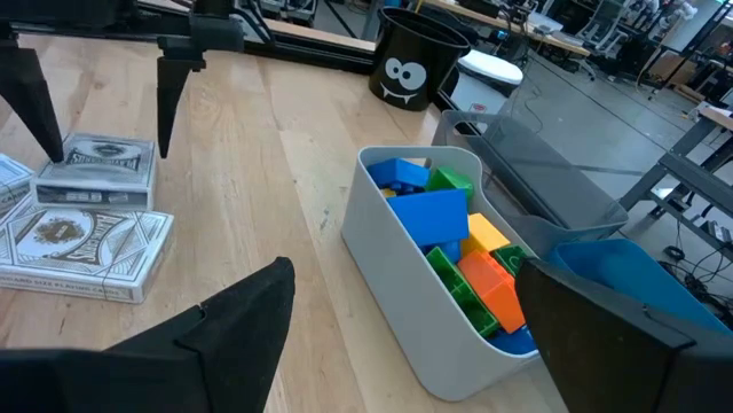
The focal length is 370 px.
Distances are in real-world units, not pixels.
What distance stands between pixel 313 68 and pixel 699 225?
8.919 feet

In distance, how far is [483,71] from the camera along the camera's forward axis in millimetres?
1943

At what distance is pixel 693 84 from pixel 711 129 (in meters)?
3.566

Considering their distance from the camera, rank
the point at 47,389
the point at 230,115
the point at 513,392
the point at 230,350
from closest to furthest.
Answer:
the point at 47,389, the point at 230,350, the point at 513,392, the point at 230,115

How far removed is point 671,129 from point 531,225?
18.926 ft

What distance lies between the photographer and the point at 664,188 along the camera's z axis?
2.420 metres

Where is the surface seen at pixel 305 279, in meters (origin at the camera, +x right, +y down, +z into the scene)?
(-0.050, 0.054, 0.292)

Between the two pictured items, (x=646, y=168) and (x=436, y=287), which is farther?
(x=646, y=168)

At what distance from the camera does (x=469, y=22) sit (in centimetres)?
264.1

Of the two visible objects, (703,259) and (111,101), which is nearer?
(111,101)

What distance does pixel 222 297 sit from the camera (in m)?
0.078

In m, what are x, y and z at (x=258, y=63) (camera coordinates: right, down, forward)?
(-0.165, -0.219, 0.552)

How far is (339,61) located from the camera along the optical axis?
2.049 feet

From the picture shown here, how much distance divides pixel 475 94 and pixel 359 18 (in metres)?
2.079

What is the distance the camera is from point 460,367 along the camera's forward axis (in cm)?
22.1

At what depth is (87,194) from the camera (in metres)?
0.244

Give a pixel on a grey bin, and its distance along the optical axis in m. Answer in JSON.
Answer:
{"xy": [424, 304], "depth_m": 0.239}

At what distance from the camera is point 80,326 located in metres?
0.214
